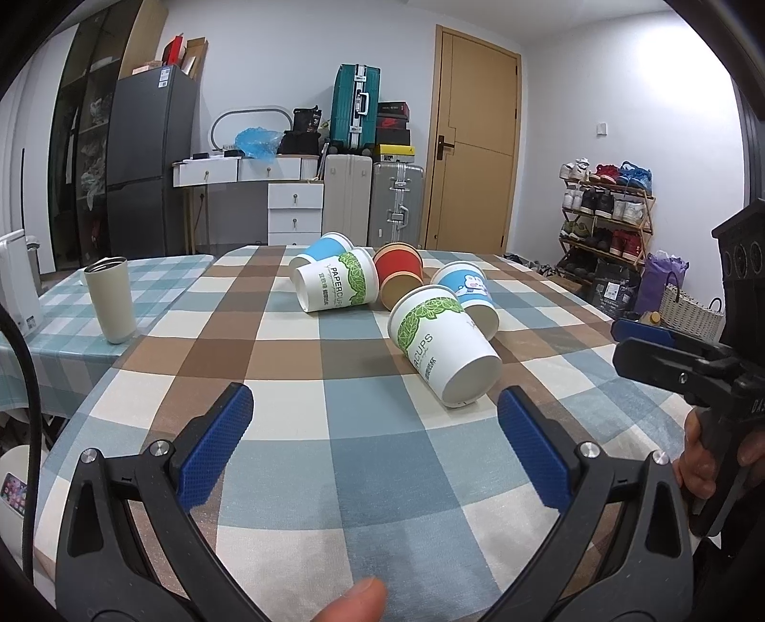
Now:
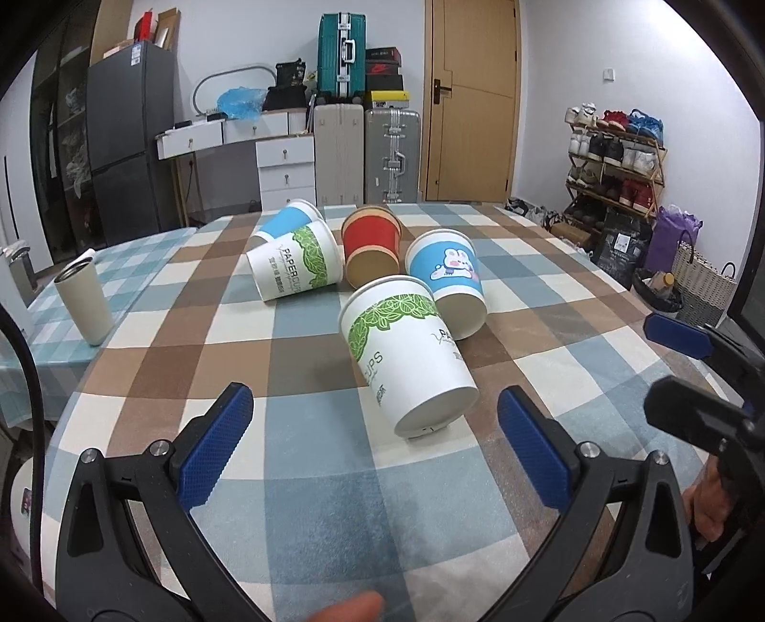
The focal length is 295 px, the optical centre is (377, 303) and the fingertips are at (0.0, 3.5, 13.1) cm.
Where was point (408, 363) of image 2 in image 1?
[451, 341]
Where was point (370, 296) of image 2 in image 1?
[417, 299]
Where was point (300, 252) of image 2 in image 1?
[346, 272]
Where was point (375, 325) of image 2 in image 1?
[424, 316]
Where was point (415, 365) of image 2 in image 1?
[456, 342]
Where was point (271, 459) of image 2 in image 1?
[335, 424]
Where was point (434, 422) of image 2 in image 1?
[466, 398]
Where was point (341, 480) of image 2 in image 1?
[397, 438]
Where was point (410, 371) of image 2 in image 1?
[454, 346]
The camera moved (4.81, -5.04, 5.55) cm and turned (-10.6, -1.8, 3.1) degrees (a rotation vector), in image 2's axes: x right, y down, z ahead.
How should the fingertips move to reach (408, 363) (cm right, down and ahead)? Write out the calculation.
Match in image 1: (451, 341)
Lens distortion: small
With the camera's turn undone = (451, 341) rotated by (10.6, 1.8, -3.1) degrees = (461, 282)
Shift in y = 282 - 363 = -81 px
Pixels from centre = 282 - 303 = -21 px
Depth = (focal length * move down - pixels from centre * move ahead) / shift = (295 * (-5.04) - (-21) * 5.55) / (-81) = (-1486.8 - (-116.55)) / (-81) = -1370.25 / (-81) = 16.9 cm
Right of the camera = (x - centre x) * depth / focal length = (408 - 377) * 16.9 / 295 = 1.8 cm
Down from the camera = (y - centre y) * depth / focal length = (363 - 303) * 16.9 / 295 = 3.4 cm
Offset = (right, down, depth) - fingertips = (1.8, 3.4, 16.9) - (0.0, 3.5, 13.1) = (1.8, -0.1, 3.8) cm
If I closed now, would that point be between the fingertips? no
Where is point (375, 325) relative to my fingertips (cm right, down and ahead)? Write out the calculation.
Match in image 1: (424, 316)
Lens distortion: small
With the camera's turn undone = (424, 316) rotated by (10.6, 1.8, -3.1) degrees = (433, 258)
Shift in y = 258 - 325 = -67 px
Pixels from centre = 258 - 303 = -45 px
Depth = (focal length * move down - pixels from centre * move ahead) / shift = (295 * (-5.04) - (-45) * 5.55) / (-67) = (-1486.8 - (-249.75)) / (-67) = -1237.05 / (-67) = 18.5 cm
Right of the camera = (x - centre x) * depth / focal length = (375 - 377) * 18.5 / 295 = -0.1 cm
Down from the camera = (y - centre y) * depth / focal length = (325 - 303) * 18.5 / 295 = 1.4 cm
Offset = (right, down, depth) - fingertips = (-0.1, 1.4, 18.5) - (0.0, 3.5, 13.1) = (-0.1, -2.1, 5.4) cm
If I closed now, would that point be between the fingertips? no
